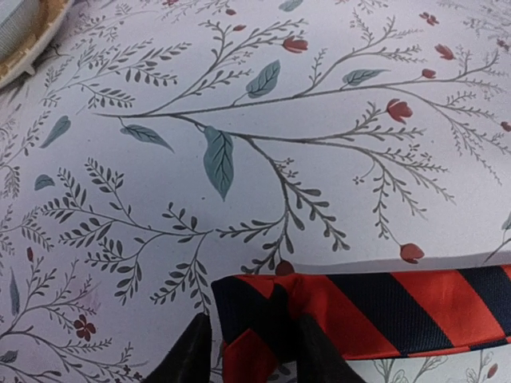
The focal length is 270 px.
> Which way should the end effector shift to line up with the striped strip at column 378, row 295, left or right?
right
> How far is the striped strip at column 378, row 295 from the tool's pointing line, up or down, in the wrist camera image in cm?
1.0 up
